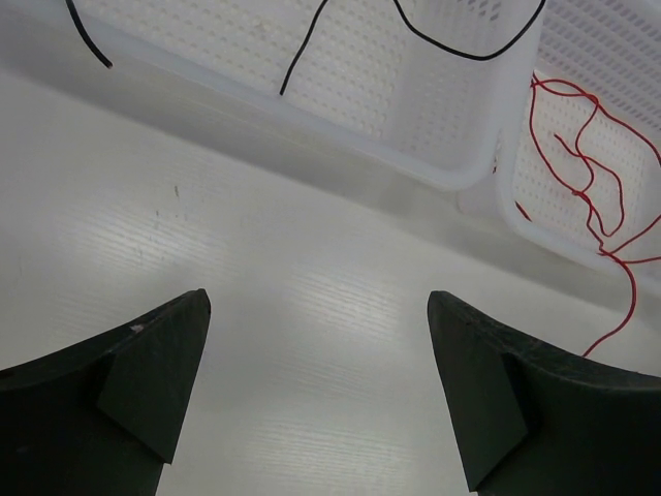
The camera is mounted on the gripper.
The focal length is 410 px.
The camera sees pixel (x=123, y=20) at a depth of 29.8 centimeters.
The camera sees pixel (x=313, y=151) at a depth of 35.0 centimeters.
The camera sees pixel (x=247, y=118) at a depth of 33.0 centimeters.
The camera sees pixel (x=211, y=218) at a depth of 31.8 centimeters.
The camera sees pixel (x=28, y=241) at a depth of 27.4 centimeters.
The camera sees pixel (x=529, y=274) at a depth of 43.1 centimeters.
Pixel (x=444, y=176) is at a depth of 27.4 centimeters.
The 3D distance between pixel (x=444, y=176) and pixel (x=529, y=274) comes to 22.1 centimeters.
